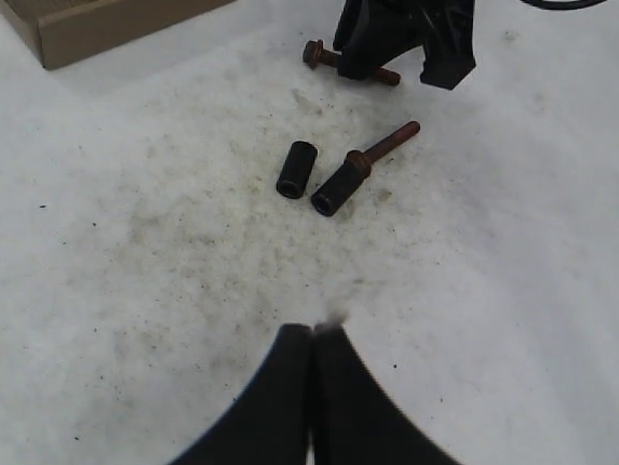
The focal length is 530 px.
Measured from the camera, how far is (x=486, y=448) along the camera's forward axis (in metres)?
0.303

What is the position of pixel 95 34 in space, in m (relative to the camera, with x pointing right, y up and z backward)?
(-0.129, 0.120, -0.319)

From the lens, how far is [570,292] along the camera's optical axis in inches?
14.36

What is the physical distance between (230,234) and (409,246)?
11.5 cm

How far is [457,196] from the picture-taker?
1.219 feet

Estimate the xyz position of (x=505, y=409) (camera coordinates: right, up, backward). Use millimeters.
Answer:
(113, -102, -316)

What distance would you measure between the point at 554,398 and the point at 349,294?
0.138 meters

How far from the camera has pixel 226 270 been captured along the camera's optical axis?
11.85 inches

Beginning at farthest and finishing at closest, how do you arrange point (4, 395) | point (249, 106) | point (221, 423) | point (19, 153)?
1. point (249, 106)
2. point (19, 153)
3. point (4, 395)
4. point (221, 423)

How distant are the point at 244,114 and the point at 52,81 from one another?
0.382 feet

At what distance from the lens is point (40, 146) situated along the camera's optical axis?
0.299 metres

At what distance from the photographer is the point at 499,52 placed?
44.7 centimetres

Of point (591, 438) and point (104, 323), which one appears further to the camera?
point (591, 438)

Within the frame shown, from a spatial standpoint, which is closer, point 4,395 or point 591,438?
point 4,395

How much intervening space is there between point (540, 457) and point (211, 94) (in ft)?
0.965

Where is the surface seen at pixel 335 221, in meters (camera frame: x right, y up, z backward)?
(0.016, 0.007, -0.335)

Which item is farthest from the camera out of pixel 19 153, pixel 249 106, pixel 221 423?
pixel 249 106

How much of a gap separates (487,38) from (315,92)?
177mm

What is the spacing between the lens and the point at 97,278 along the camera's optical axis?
10.98 inches

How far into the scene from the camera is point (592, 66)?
18.68 inches

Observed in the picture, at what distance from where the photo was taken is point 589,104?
45.2 cm

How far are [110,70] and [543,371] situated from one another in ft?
1.070

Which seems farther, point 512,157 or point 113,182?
point 512,157
